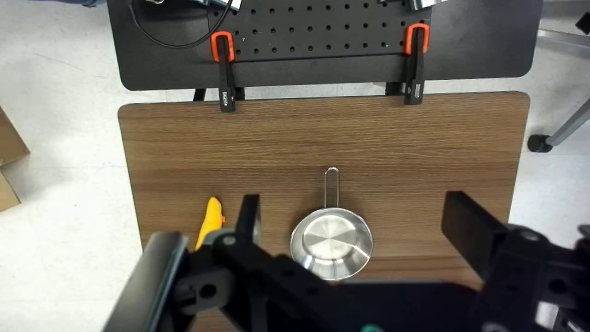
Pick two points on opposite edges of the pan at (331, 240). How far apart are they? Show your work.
Real span ≈ 11.6 cm
Edge pixels: (310, 213), (373, 247)
Span in pixels = √((373 - 310)² + (247 - 213)²) = 72 px
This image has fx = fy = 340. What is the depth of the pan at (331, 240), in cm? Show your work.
Distance from the camera = focal length × real span / span in pixels = 340 × 11.6 / 72 = 54.8 cm
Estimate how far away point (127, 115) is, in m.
0.525
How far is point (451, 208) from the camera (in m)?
0.156
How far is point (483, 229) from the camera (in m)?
0.130
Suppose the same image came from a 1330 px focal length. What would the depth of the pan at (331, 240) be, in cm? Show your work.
Distance from the camera = focal length × real span / span in pixels = 1330 × 11.6 / 72 = 214.3 cm
